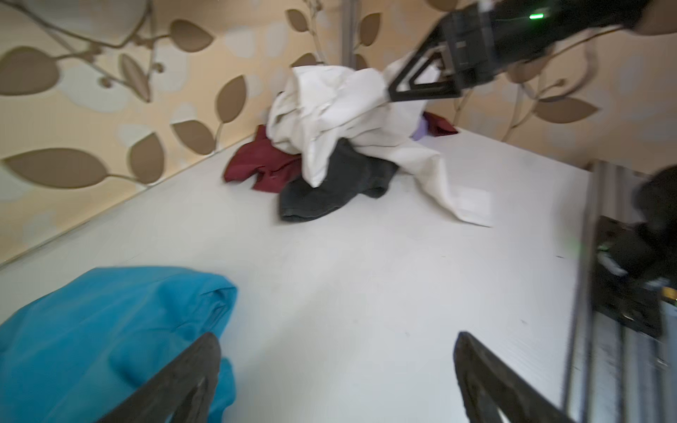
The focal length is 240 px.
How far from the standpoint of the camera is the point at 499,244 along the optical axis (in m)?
0.388

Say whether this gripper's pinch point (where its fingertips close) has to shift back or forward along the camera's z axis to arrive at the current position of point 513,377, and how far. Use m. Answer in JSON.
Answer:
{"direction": "back", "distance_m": 0.024}

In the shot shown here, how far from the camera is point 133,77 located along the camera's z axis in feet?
1.369

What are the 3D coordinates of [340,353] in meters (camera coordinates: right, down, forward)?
(0.003, 0.162, 0.286)

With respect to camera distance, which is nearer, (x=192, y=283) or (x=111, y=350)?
(x=111, y=350)

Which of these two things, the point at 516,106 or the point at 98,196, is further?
the point at 516,106

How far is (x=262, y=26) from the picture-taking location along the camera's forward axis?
549mm

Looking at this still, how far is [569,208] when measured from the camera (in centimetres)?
44.0

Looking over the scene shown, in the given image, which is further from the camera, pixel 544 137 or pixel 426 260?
pixel 544 137

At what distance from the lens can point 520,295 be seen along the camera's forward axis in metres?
0.331

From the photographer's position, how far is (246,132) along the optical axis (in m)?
0.635

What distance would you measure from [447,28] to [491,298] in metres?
0.315

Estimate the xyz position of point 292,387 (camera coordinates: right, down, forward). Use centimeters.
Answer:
(-5.1, 18.5, 26.4)

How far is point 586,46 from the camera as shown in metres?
0.468

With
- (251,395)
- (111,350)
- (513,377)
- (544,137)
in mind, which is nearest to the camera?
(513,377)

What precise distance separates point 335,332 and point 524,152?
0.578 m

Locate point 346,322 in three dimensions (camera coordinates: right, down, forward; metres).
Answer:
(0.011, 0.137, 0.308)

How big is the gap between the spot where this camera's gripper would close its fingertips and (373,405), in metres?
0.218

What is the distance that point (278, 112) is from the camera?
1.632ft

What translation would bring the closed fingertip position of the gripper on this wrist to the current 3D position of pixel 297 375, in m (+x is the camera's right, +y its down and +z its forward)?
(-0.046, 0.126, 0.177)

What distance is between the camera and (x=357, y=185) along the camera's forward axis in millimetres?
441

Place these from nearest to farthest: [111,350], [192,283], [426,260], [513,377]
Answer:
[513,377]
[111,350]
[192,283]
[426,260]

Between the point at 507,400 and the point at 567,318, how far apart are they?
36.3 cm

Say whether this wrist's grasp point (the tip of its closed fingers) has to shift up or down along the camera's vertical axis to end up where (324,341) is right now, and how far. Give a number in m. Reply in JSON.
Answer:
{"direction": "down", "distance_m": 0.102}

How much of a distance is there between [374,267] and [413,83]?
0.238m

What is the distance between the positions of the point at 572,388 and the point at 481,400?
30.5cm

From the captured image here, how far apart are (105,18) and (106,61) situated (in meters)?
0.058
